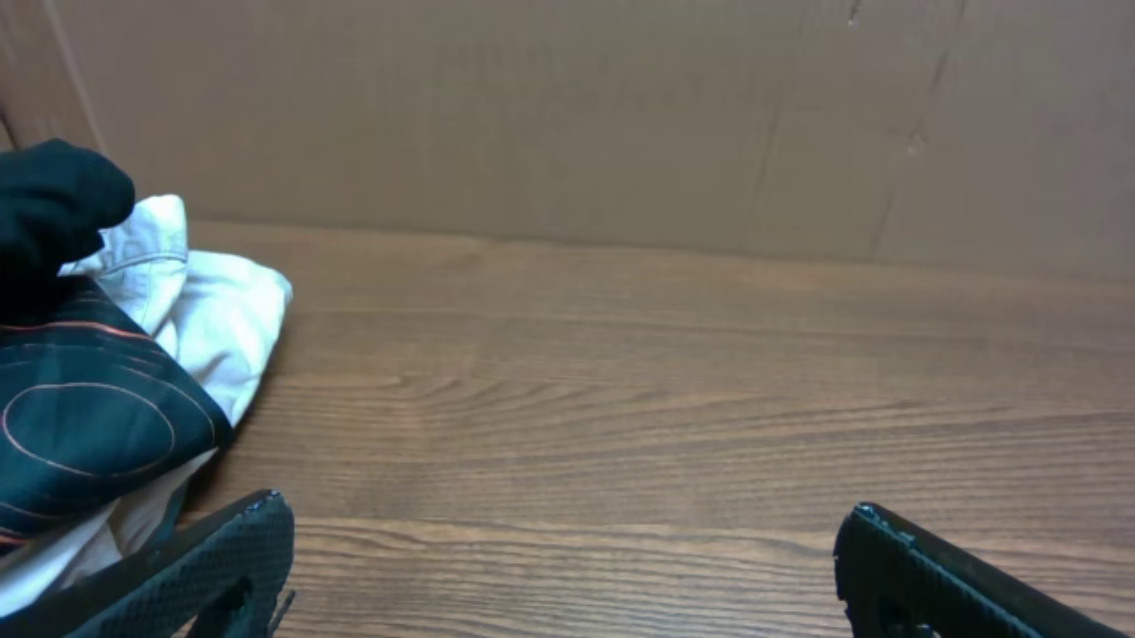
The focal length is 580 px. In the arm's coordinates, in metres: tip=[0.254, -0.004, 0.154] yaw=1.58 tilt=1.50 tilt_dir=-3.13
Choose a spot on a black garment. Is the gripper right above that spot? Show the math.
Black garment: pixel (64, 188)
Where the gripper would land: below the image
Offset right in the image ≈ -0.209 m
Offset up in the image ≈ 0.165 m
Image right, in the arm's axes = (cos(yaw), sin(yaw)) = (cos(1.58), sin(1.58)) = (-0.009, 1.000)
Image up, in the arm's axes = (-sin(yaw), cos(yaw)) = (-1.000, -0.009)
Move = offset right × image right + offset up × image up = -0.209 × (-0.009, 1.000) + 0.165 × (-1.000, -0.009) = (-0.163, -0.210) m
Goal = tip + move = (0.254, -0.004) + (-0.163, -0.210) = (0.091, -0.214) m
Distance to move = √((-0.163)² + (-0.210)²) = 0.266 m
Lined up (within 0.02 m)? 0.266 ≥ 0.02, so no
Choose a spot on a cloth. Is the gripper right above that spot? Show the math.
Cloth: pixel (206, 300)
Where the gripper would land: below the image
Offset right in the image ≈ -0.213 m
Offset up in the image ≈ 0.240 m
Image right, in the arm's axes = (cos(yaw), sin(yaw)) = (cos(1.58), sin(1.58)) = (-0.009, 1.000)
Image up, in the arm's axes = (-sin(yaw), cos(yaw)) = (-1.000, -0.009)
Move = offset right × image right + offset up × image up = -0.213 × (-0.009, 1.000) + 0.240 × (-1.000, -0.009) = (-0.238, -0.215) m
Goal = tip + move = (0.254, -0.004) + (-0.238, -0.215) = (0.016, -0.219) m
Distance to move = √((-0.238)² + (-0.215)²) = 0.321 m
Lined up (within 0.02 m)? 0.321 ≥ 0.02, so no
